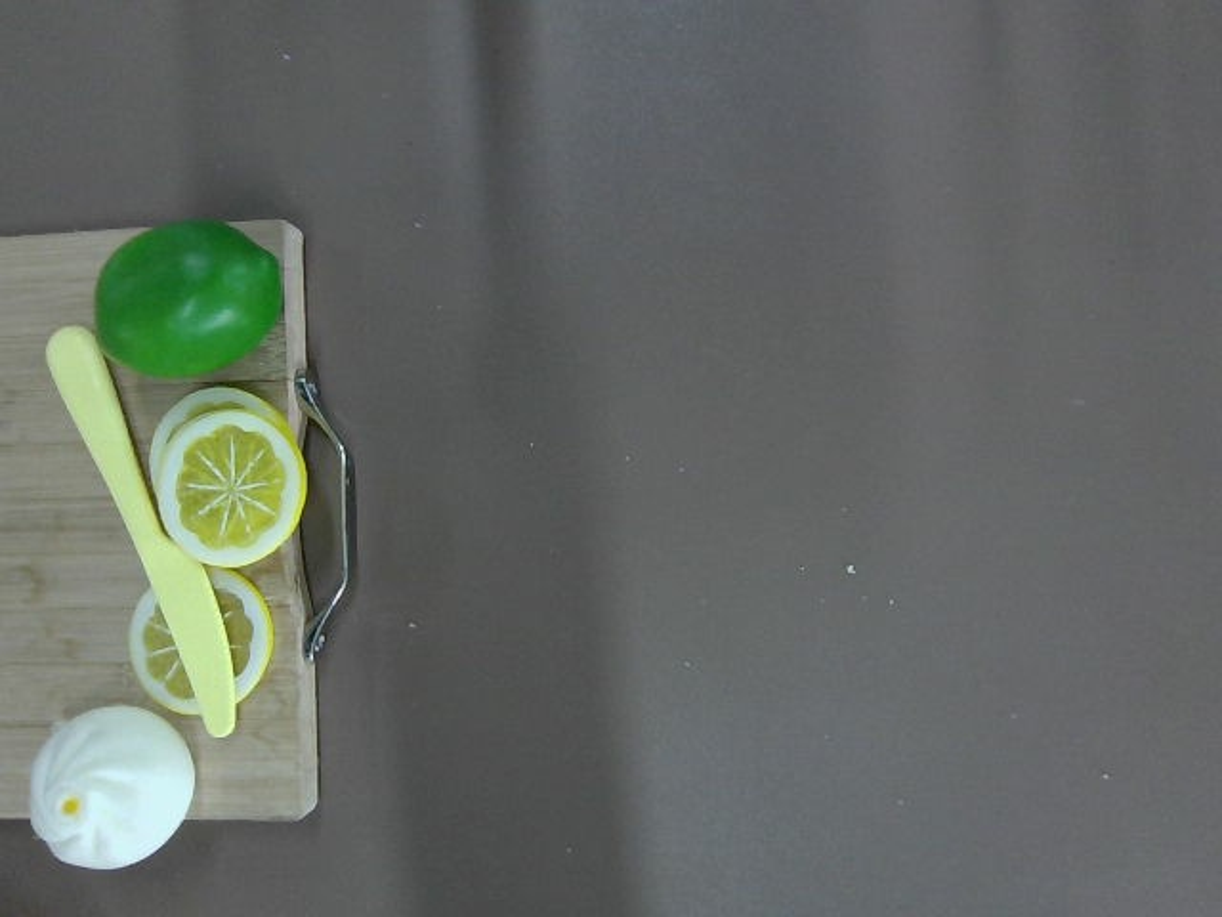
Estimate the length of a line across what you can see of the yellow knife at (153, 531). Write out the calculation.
True size ≈ 16.9 cm
Endpoints: (65, 327), (234, 716)
Apparent size = √((234 - 65)² + (716 - 327)²) = 424 px
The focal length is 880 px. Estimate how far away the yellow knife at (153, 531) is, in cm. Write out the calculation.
Depth = focal length · true size / apparent size = 880 · 16.9 / 424 = 35.1 cm
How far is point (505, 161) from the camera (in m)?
0.36
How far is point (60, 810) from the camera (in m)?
0.32
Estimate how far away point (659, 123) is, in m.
0.36
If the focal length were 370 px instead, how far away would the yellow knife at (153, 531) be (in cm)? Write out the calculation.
Depth = focal length · true size / apparent size = 370 · 16.9 / 424 = 14.7 cm
